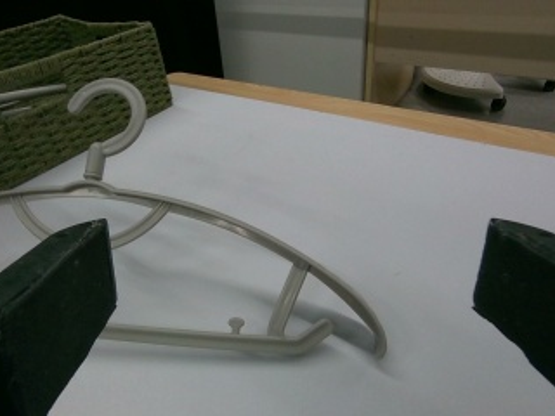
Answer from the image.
[request] Estimate how far from the lens the spot at <415, 340> is. In cm, please. Round it. Write numbers in words.
[reply] Twenty-four centimetres
[request] Depth difference? the basket at <23, 122> vs. the spot at <493, 335>. In cm, please. Round it. Write numbers in words.
[reply] Eighteen centimetres
[request] Let me know the depth of the spot at <535, 113>. In cm, please. Round it. Write numbers in words.
[reply] One hundred sixty-four centimetres
